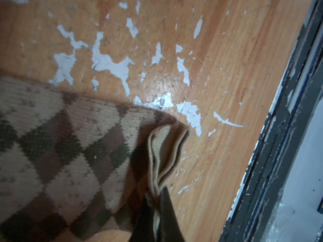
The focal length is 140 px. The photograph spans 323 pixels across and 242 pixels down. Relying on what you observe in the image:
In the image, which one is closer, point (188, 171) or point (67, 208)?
point (67, 208)

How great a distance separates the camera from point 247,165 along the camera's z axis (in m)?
0.179

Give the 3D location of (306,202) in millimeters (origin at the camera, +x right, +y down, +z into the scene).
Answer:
(321, 171, 327)

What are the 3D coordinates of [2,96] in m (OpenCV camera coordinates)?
(-0.077, -0.011, 0.061)

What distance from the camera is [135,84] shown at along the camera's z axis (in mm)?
91

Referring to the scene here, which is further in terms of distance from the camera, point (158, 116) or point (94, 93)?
point (158, 116)

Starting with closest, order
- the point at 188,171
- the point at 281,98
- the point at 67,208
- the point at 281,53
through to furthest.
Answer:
the point at 67,208, the point at 188,171, the point at 281,53, the point at 281,98

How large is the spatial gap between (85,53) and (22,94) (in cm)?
3.7

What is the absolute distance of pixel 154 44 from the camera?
0.092m

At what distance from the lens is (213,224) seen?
0.171 m

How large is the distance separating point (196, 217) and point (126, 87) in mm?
148

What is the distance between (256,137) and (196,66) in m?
0.124

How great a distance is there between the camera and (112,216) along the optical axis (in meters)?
0.101

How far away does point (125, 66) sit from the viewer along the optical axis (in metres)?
0.086

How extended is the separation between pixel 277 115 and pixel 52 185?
0.257 m

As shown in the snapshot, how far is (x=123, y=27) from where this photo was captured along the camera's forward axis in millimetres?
81

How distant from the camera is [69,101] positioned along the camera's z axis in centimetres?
7.3

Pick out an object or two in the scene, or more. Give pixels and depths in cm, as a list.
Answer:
- beige sock (52, 146): 7.4 cm
